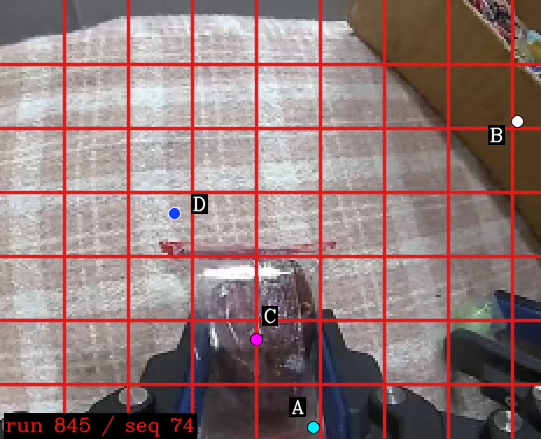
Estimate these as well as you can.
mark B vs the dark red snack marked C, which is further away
mark B

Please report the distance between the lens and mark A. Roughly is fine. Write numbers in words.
ten centimetres

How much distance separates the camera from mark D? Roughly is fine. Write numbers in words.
thirteen centimetres

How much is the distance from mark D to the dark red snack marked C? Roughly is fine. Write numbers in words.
six centimetres

